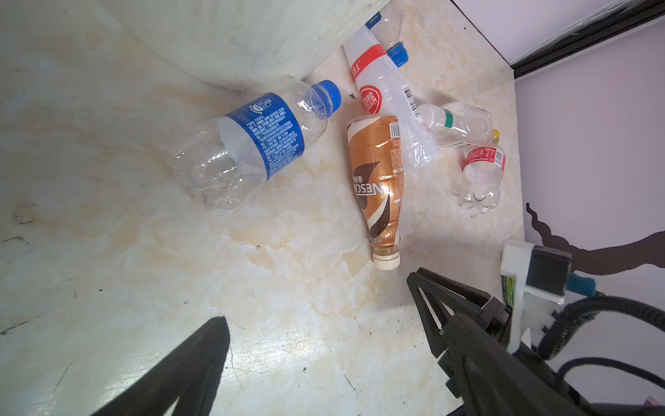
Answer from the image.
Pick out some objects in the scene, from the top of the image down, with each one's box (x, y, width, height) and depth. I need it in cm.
clear bottle blue label: [227, 93, 77, 87], 17.3 cm
brown Nescafe bottle: [347, 115, 57, 155], 23.9 cm
clear bottle red label: [464, 147, 42, 24], 39.9 cm

